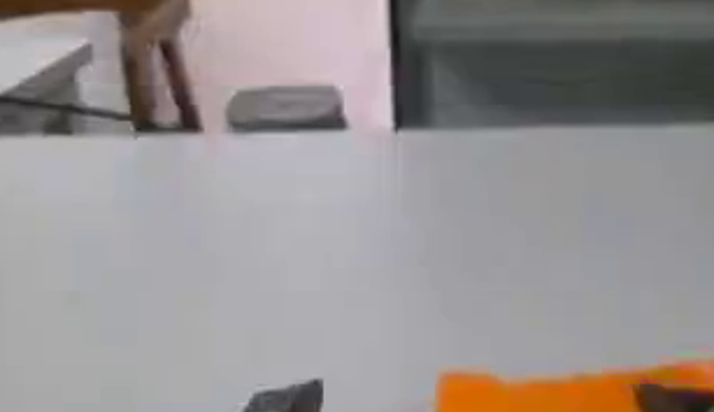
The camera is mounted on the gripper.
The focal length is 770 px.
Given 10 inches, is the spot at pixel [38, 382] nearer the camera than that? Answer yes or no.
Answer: no
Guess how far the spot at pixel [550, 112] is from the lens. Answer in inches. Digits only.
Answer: 64.4
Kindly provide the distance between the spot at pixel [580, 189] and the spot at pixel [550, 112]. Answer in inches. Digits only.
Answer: 46.9
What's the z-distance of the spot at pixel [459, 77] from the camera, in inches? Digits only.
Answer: 64.3
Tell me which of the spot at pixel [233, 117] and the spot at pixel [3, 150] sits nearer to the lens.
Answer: spot at pixel [3, 150]
